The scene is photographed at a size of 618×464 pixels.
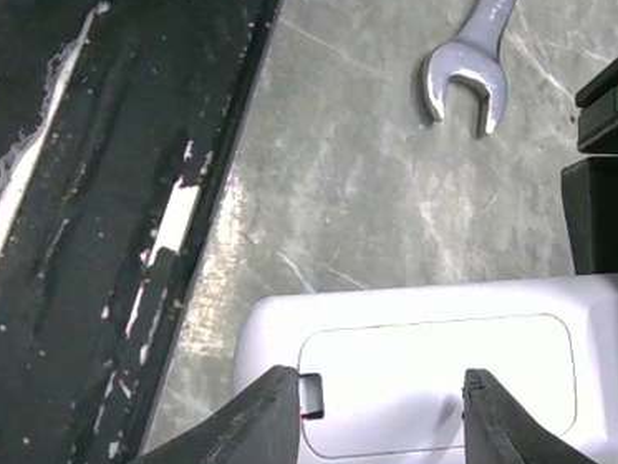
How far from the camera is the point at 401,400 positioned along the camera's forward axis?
0.15 metres

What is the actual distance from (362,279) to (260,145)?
0.07 m

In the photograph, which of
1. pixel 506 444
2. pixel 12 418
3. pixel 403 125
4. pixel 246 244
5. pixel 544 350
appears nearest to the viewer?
pixel 506 444

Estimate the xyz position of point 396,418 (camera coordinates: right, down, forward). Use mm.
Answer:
(19, 41, 153)

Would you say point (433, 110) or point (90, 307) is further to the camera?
point (433, 110)

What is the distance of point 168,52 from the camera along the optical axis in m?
0.32

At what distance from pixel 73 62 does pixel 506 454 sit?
259 mm

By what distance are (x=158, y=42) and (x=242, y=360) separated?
0.634ft

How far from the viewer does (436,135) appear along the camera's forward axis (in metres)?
0.36

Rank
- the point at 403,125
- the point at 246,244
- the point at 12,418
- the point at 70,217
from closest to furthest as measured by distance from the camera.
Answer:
the point at 12,418 < the point at 70,217 < the point at 246,244 < the point at 403,125

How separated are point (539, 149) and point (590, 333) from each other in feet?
0.78

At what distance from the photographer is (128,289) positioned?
29.2 cm

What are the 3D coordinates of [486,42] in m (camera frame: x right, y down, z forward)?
(0.092, -0.098, 0.372)

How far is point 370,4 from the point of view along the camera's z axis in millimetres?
359

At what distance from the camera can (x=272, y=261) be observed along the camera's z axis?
31.5cm

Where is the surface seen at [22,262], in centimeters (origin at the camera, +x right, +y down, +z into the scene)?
(-10.4, 1.2, 28.0)

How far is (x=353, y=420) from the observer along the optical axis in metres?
0.15

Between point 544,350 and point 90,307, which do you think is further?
point 90,307

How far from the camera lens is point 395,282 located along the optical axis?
1.089 ft

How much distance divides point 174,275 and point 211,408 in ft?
0.18

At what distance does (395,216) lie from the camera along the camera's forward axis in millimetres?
339

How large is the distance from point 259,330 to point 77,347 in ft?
0.47

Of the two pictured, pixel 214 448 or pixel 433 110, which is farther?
pixel 433 110
